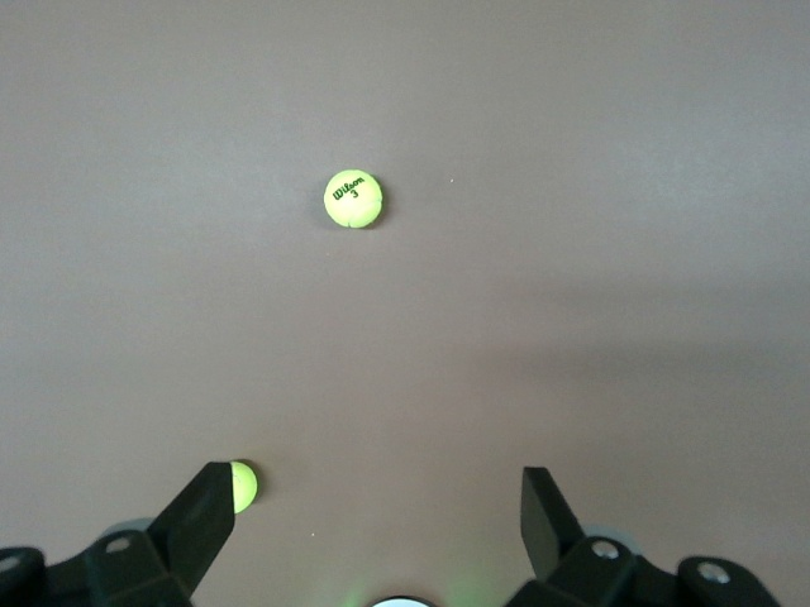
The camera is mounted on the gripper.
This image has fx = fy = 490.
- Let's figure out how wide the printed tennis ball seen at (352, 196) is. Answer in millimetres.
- roughly 67 millimetres
